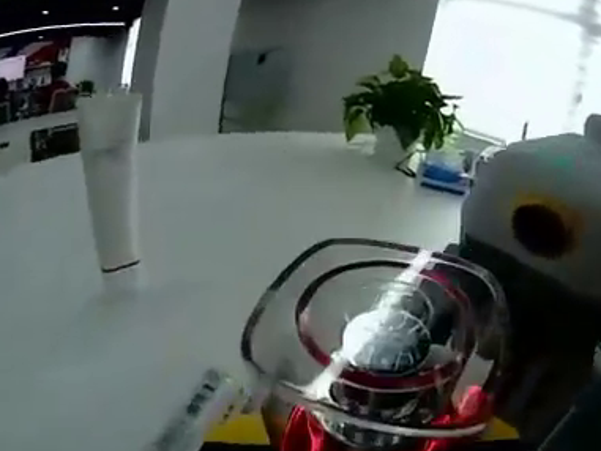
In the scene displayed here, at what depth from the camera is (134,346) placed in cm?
22.9

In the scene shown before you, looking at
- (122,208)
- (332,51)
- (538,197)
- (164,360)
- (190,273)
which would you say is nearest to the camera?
(538,197)

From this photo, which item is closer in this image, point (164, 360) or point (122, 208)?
point (164, 360)

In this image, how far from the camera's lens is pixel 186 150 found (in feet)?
2.937

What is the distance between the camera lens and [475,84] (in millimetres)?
2029

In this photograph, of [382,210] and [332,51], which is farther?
[332,51]

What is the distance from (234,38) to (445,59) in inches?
94.15

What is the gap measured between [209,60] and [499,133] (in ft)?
7.705

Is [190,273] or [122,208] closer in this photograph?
[122,208]

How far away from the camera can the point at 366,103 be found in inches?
40.84

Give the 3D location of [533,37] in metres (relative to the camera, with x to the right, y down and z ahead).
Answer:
(1.545, -1.406, 1.642)

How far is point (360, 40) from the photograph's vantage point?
2499 mm

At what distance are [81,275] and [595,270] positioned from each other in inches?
16.14

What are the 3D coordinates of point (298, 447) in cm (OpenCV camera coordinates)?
(-0.3, 6.6, 8.4)

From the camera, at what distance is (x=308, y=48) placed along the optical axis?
2.817 m

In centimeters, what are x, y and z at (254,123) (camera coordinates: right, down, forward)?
(-50.2, -106.7, 338.2)

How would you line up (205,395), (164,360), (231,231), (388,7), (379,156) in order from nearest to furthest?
(205,395) → (164,360) → (231,231) → (379,156) → (388,7)

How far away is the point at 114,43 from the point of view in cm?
462.1

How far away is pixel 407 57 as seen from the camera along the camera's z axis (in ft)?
7.508

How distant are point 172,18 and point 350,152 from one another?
2.056m

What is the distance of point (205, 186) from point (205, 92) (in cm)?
238.3

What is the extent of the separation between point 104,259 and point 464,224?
29.2 centimetres

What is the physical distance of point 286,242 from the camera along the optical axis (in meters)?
0.425
